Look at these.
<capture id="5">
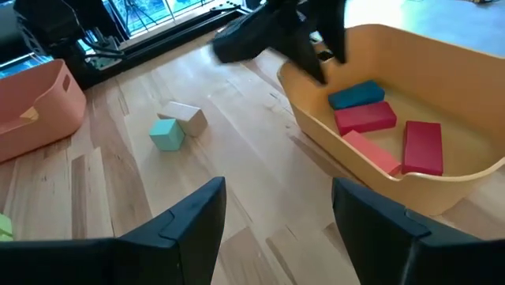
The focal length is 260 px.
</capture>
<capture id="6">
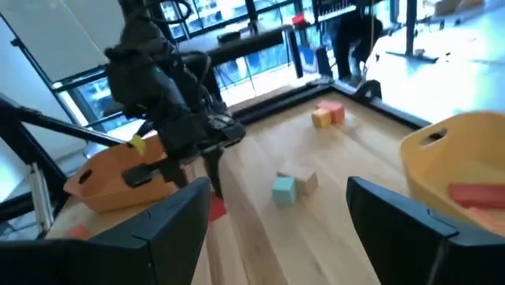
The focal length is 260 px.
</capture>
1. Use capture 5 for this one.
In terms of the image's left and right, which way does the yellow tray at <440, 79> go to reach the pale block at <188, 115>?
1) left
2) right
1)
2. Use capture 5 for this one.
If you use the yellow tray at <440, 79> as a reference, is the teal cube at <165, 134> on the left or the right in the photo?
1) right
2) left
2)
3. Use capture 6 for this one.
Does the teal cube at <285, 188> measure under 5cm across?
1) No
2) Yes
2)
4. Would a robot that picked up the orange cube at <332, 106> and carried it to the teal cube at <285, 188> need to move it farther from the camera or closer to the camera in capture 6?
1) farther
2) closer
2)
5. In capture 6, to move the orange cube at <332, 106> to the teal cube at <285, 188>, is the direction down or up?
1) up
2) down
2)
